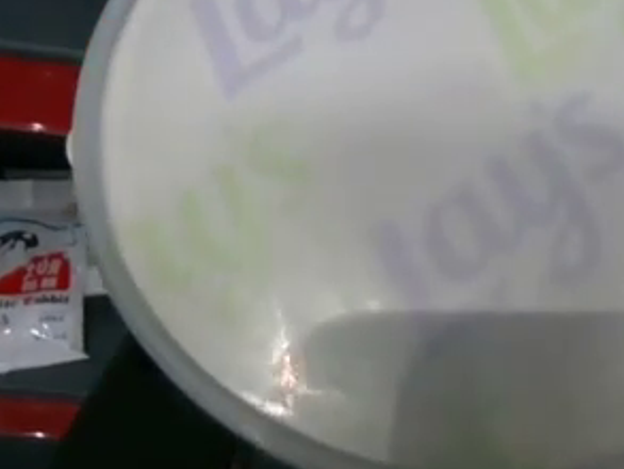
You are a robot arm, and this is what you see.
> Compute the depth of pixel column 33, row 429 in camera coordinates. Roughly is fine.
72 cm
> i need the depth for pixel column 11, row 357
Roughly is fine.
72 cm
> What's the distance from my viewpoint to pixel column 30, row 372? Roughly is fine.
72 cm
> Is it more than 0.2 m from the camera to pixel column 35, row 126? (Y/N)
Y
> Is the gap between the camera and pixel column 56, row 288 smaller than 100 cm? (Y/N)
Y
